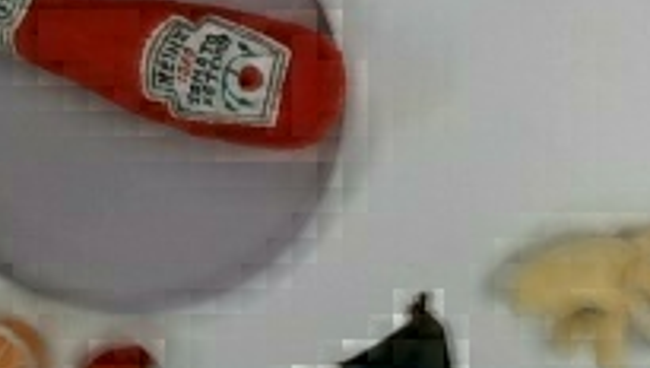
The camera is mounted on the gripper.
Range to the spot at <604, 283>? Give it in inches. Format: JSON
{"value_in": 23.0}
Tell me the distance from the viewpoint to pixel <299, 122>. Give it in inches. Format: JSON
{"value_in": 21.3}
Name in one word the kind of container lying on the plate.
bottle
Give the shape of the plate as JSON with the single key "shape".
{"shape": "round"}
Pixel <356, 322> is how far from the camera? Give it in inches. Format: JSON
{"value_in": 23.2}
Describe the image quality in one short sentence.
The image is blurry and low-resolution, with blocky compression artifacts.
